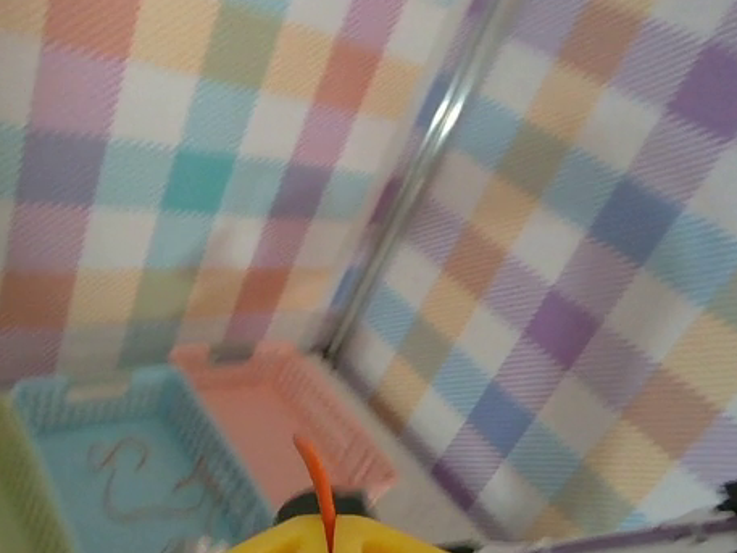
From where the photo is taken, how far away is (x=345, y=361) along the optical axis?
1200mm

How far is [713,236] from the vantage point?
0.782 meters

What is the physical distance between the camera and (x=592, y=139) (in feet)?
2.893

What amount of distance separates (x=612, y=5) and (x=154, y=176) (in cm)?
62.8

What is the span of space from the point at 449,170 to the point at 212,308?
17.18 inches

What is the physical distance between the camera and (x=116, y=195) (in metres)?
0.741

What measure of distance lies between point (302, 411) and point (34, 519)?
0.434 m

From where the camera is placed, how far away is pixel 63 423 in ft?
2.391

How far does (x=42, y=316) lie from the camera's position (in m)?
0.764

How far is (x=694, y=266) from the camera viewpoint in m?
0.797

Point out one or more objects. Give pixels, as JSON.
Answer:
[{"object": "orange cable", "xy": [321, 495]}]

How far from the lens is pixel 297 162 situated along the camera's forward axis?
89.9cm

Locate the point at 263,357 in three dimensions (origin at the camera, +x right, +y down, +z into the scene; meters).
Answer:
(-0.162, 0.124, 0.962)

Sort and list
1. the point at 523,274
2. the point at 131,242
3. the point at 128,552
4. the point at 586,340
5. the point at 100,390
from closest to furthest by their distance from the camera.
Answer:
1. the point at 128,552
2. the point at 100,390
3. the point at 131,242
4. the point at 586,340
5. the point at 523,274

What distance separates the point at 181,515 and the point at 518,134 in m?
0.698

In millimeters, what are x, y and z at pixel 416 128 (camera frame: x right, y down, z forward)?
(75, -233, 1023)

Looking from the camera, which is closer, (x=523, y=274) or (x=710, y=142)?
(x=710, y=142)

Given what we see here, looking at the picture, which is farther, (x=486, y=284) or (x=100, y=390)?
(x=486, y=284)
